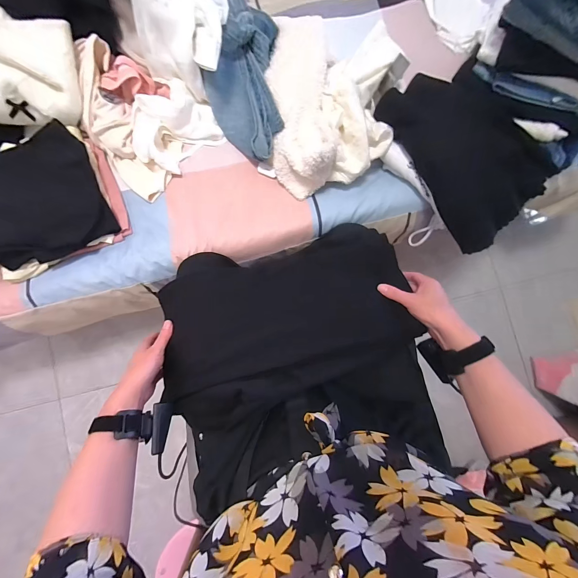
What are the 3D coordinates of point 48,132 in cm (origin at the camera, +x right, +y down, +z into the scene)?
(-49.0, -32.0, 56.4)

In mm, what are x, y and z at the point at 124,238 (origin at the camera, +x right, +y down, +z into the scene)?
(-359, -110, 605)

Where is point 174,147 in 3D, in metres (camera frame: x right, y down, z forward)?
(-0.262, -0.322, 0.631)

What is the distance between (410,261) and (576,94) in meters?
0.742

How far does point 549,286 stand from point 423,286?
3.287 ft

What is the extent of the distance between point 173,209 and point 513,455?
68.6 cm

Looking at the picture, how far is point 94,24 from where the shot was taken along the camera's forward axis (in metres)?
0.552

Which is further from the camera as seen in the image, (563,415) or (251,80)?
(563,415)

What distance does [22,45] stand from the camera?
50.7 centimetres

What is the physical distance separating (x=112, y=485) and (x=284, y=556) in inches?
8.90

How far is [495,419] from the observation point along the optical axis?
0.348 metres

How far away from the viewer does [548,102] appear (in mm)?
529

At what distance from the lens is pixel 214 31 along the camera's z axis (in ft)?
1.697

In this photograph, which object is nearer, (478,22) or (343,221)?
(343,221)

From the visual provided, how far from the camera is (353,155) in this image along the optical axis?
57.1cm

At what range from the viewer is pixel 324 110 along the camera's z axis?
54.9cm

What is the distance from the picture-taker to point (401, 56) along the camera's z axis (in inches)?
22.57

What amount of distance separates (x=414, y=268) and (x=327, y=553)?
1.164 metres

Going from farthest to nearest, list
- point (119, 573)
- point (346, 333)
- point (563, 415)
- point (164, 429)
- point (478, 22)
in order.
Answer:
point (563, 415), point (478, 22), point (346, 333), point (164, 429), point (119, 573)

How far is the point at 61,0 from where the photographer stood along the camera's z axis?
51.9 centimetres

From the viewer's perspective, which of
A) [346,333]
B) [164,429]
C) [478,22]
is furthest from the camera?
[478,22]

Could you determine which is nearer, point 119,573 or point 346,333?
point 119,573

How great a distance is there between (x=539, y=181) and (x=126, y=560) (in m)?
0.924
